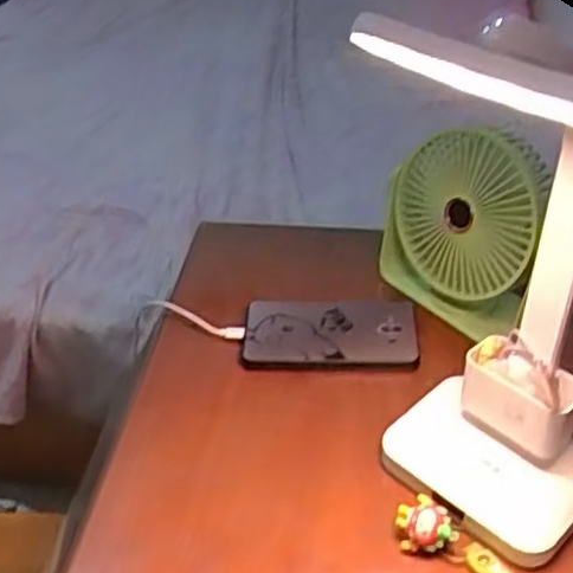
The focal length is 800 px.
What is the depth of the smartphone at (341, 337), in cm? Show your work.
Edges: (244, 334), (417, 332)
True span parallel to the image plane: about 15.0 cm
Span in pixels = sqrt((417 - 244)^2 + (334 - 332)^2) = 173 px
Distance = focal length * true span / span in pixels = 800 * 15.0 / 173 = 69.4 cm
